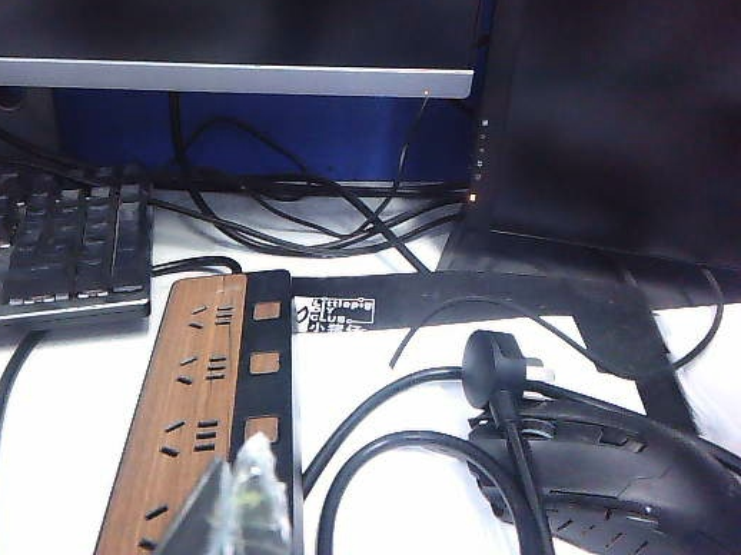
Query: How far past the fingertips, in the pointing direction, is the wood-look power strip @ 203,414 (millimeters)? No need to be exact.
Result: about 129 mm
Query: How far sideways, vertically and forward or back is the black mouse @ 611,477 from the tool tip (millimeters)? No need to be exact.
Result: right by 133 mm, down by 143 mm, forward by 105 mm
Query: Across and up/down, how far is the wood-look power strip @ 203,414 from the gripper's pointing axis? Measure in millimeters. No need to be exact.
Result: left by 31 mm, down by 139 mm
